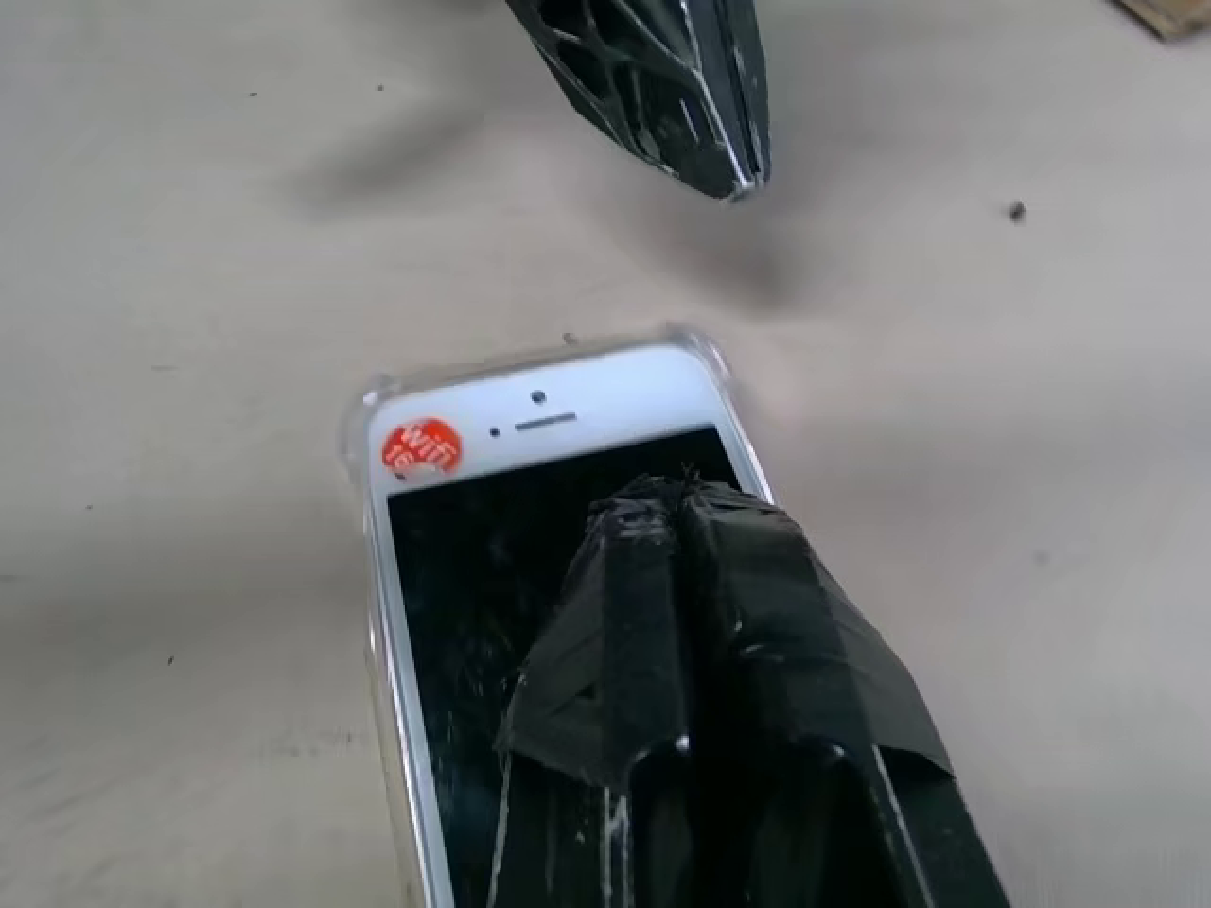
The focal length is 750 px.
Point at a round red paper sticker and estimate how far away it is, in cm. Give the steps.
Location: (422, 445)
Edge pixels: (384, 449), (461, 443)
Span in pixels = sqrt((461 - 384)^2 + (449 - 443)^2) = 77 px
Real span: about 1.1 cm
Depth = focal length * real span / span in pixels = 750 * 1.1 / 77 = 10.7 cm
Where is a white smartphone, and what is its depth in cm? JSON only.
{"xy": [485, 468], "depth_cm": 10.9}
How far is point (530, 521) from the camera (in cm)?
10.6
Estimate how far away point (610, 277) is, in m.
0.12
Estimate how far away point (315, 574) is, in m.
0.10
